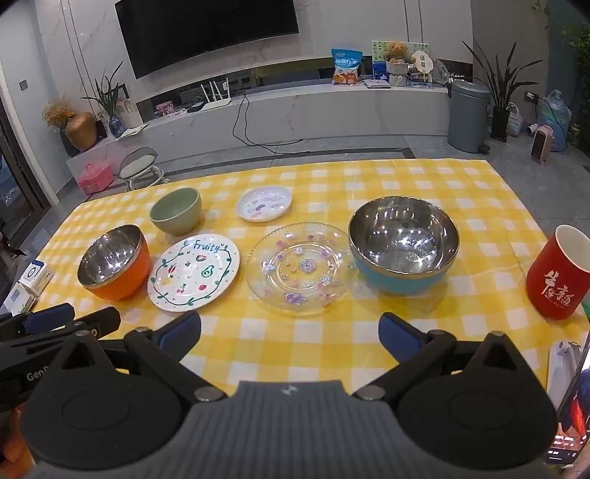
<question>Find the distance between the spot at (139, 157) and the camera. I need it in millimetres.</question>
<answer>1370 mm.</answer>
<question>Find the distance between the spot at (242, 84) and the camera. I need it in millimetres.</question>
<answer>1626 mm.</answer>
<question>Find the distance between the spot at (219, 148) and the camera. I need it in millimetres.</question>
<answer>1742 mm.</answer>
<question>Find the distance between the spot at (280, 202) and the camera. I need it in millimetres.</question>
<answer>473 mm.</answer>
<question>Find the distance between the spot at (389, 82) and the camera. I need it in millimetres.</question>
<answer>1423 mm.</answer>
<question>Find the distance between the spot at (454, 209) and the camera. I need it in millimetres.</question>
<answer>396 mm.</answer>
